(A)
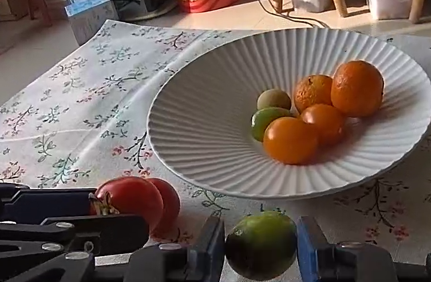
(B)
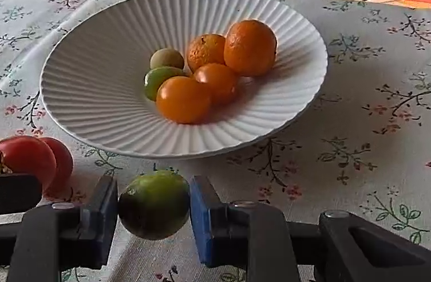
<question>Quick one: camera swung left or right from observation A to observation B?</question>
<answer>Right</answer>
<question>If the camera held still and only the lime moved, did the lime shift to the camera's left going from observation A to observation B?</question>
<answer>Yes</answer>
